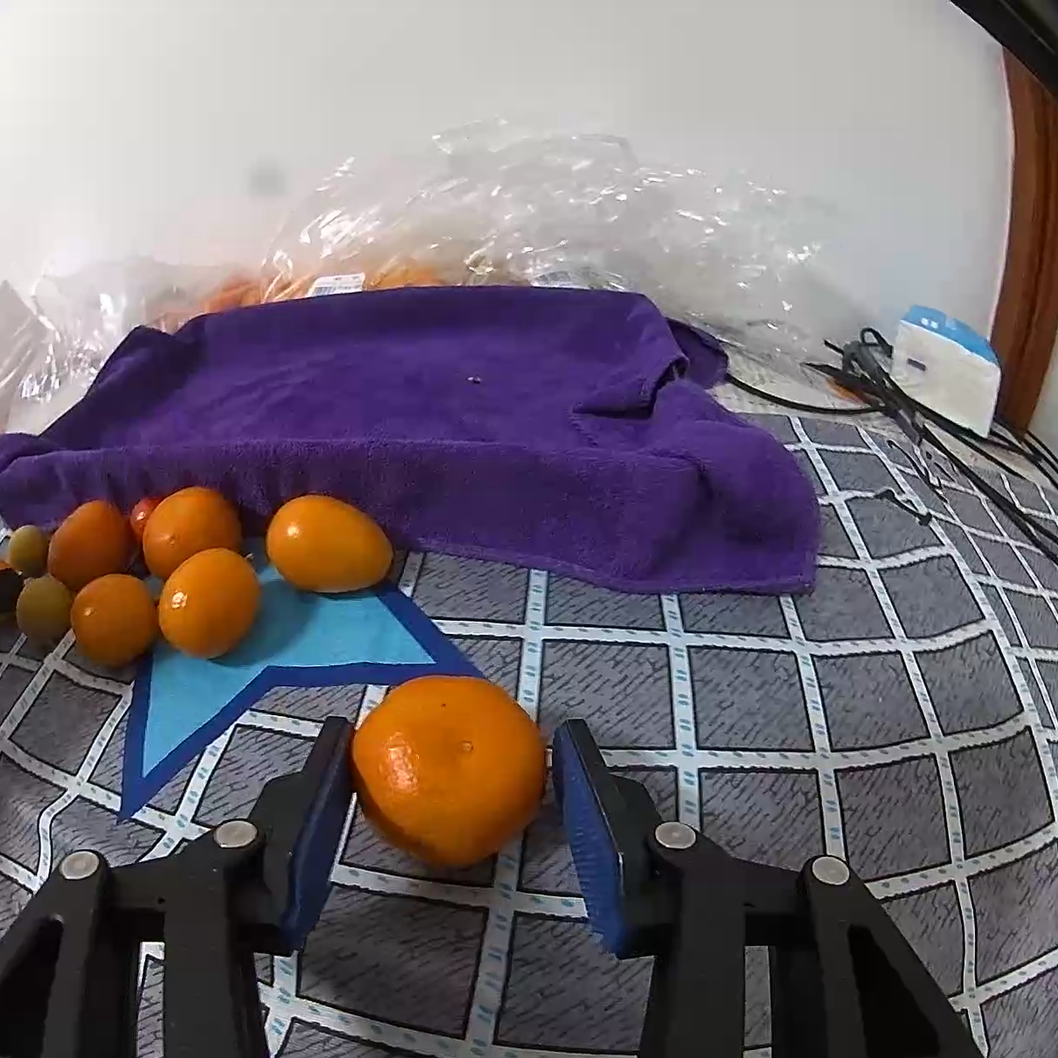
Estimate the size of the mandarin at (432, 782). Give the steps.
True span: about 3.8 cm
Edges: (379, 832), (518, 704)
Span in pixels = sqrt((518 - 379)^2 + (832 - 704)^2) = 189 px
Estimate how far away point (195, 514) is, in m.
0.174
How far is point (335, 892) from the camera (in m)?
0.108
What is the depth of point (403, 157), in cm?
33.0
